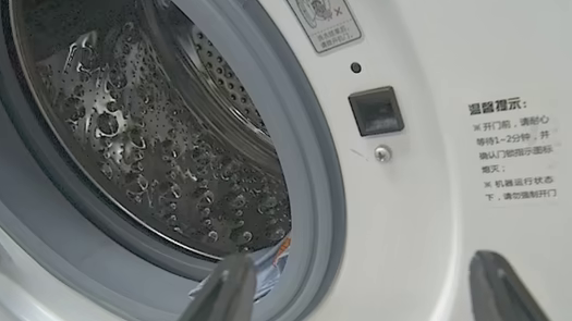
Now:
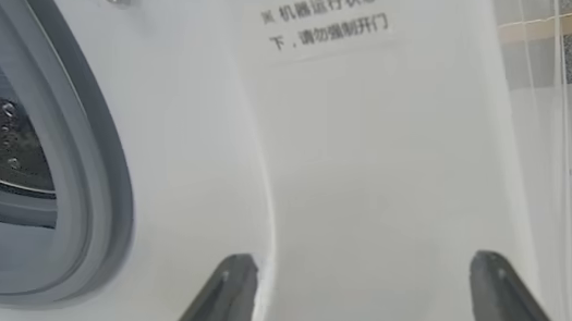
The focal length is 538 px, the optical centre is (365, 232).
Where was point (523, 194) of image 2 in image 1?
out of view
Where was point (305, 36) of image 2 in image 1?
[507, 195]
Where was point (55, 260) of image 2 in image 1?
[263, 311]
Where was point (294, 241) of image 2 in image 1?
[464, 311]
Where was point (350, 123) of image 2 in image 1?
[521, 242]
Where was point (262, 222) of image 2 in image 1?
[432, 297]
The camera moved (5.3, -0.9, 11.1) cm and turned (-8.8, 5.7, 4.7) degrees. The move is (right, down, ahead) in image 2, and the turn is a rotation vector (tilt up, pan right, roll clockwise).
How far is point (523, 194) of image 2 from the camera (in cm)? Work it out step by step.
In image 1: out of view, so can't triangulate
Depth ~ 16.3 cm
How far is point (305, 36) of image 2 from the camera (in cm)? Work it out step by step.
In image 1: (507, 195)
Lens distortion: small
With the camera's turn undone = (507, 195) rotated by (8.8, -5.7, -4.7) degrees = (447, 103)
Disparity in x = 447 - 305 = 142 px
Pixels from centre = 447 - 365 = 82 px
Depth = (focal length * move right - pixels from centre * move ahead) / disparity = (538 * 5.3 - 82 * 11.1) / 142 = (2851.4 - 910.2) / 142 = 1941.2 / 142 = 13.7 cm
